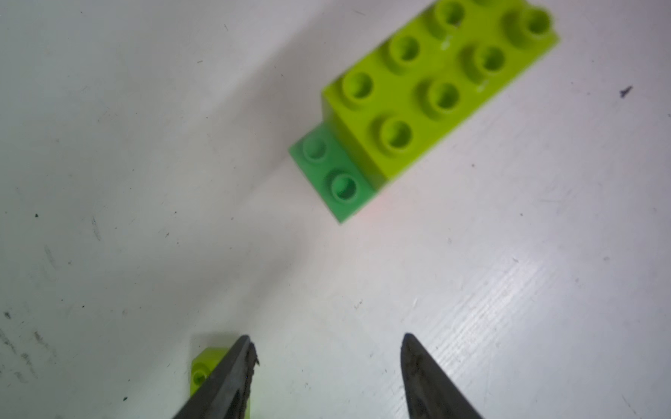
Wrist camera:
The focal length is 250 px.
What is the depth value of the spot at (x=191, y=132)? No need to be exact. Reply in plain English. The camera sees the spot at (x=191, y=132) at a depth of 19 cm.
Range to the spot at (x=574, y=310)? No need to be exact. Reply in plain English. The distance between the lens and the spot at (x=574, y=310) is 18 cm.
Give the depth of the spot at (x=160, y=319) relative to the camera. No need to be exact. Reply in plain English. From the viewpoint of this photo, the spot at (x=160, y=319) is 18 cm away.
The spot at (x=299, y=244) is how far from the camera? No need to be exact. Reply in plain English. The range from the camera to the spot at (x=299, y=244) is 18 cm.
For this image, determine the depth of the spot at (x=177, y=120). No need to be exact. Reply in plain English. Relative to the camera, the spot at (x=177, y=120) sits at a depth of 19 cm.
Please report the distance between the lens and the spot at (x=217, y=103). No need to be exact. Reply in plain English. From the lens, the spot at (x=217, y=103) is about 19 cm away.
